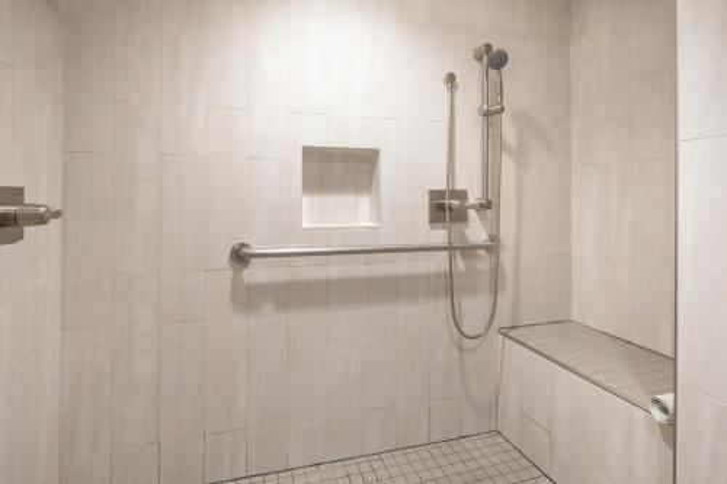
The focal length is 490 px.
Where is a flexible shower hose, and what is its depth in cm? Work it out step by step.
Location: (448, 231)
Edges: (451, 83), (474, 339)
Size in the image = √((474 − 451)² + (339 − 83)²) = 257 px
True size ≈ 114.7 cm
Distance from the camera = focal length × true size ÷ size in the image = 490 × 114.7 ÷ 257 = 218.7 cm
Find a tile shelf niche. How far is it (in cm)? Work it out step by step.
Location: (340, 188)
Edges: (327, 147), (354, 227)
Size in the image = √((354 − 327)² + (227 − 147)²) = 84 px
True size ≈ 36.7 cm
Distance from the camera = focal length × true size ÷ size in the image = 490 × 36.7 ÷ 84 = 214.1 cm
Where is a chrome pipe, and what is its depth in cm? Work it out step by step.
Location: (250, 252)
Edges: (230, 255), (495, 246)
Size in the image = √((495 − 230)² + (255 − 246)²) = 265 px
True size ≈ 101.6 cm
Distance from the camera = focal length × true size ÷ size in the image = 490 × 101.6 ÷ 265 = 187.9 cm
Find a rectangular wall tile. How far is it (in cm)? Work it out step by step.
Location: (87, 242)
Edges: (86, 327), (87, 154)
Size in the image = √((87 − 86)² + (327 − 154)²) = 173 px
True size ≈ 62.5 cm
Distance from the camera = focal length × true size ÷ size in the image = 490 × 62.5 ÷ 173 = 177.0 cm
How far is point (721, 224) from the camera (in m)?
1.331
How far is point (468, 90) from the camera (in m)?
2.181
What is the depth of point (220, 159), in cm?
187.9
